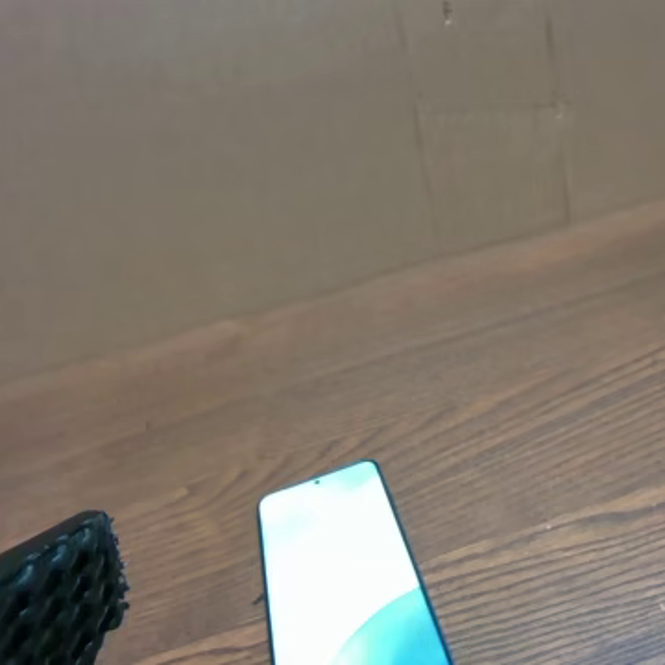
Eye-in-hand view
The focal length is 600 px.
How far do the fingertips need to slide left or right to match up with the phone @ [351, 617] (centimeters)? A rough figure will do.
Left 3 centimeters
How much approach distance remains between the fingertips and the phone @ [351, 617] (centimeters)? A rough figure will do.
12 centimeters
